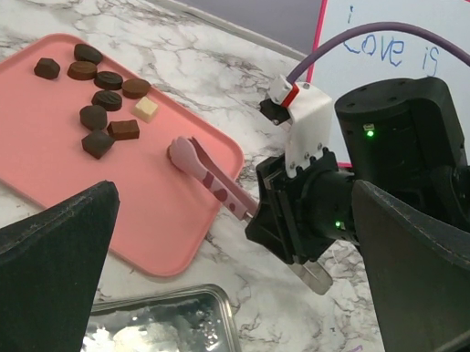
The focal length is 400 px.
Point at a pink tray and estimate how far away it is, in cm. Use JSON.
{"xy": [3, 119], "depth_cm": 42.4}
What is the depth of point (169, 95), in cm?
56.1
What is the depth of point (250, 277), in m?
0.450
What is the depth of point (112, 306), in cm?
36.5
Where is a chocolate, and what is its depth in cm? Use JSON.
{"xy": [46, 68], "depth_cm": 47.0}
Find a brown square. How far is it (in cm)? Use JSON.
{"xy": [124, 129], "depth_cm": 47.1}
